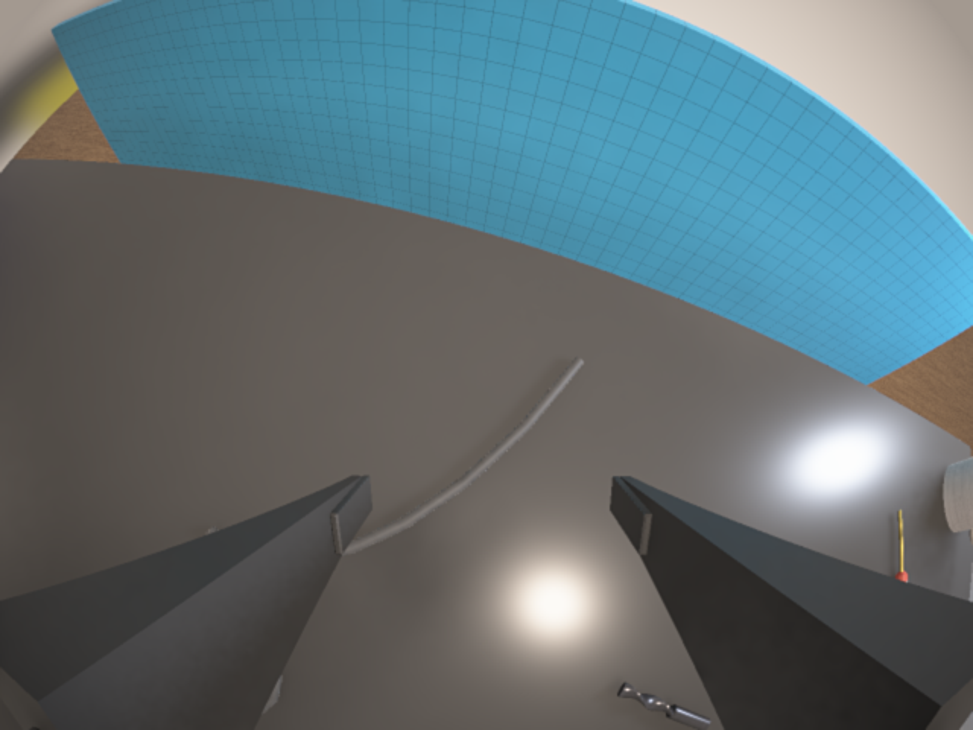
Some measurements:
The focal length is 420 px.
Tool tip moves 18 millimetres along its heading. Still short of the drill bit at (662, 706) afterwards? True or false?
true
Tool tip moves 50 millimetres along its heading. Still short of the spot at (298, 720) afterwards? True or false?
false
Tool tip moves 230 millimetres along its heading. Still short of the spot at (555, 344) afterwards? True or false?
false
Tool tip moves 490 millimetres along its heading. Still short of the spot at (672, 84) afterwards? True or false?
false
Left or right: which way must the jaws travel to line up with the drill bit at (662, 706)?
right
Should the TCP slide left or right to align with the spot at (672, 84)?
right
